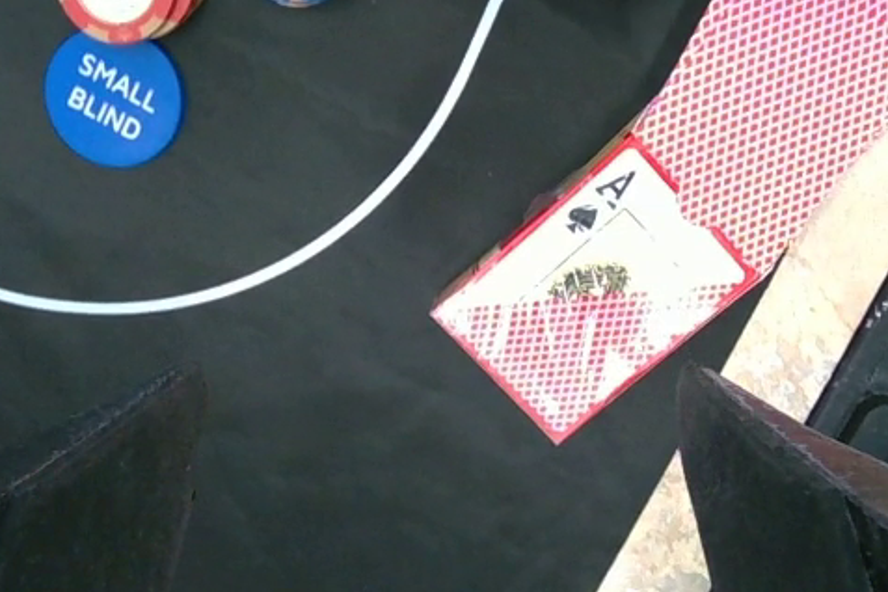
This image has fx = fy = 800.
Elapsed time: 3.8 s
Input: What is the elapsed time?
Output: 3.8 s
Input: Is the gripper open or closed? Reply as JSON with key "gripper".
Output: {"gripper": "open"}
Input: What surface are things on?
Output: They are on a black surface with a curved white line, like a poker table.
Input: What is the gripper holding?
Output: The gripper isn't holding anything.
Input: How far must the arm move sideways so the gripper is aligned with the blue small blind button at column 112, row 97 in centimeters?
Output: 12.0 centimetres to the left
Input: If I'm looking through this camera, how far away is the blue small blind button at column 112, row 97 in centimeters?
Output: 27.6 centimetres
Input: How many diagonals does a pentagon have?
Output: A pentagon has five diagonals.
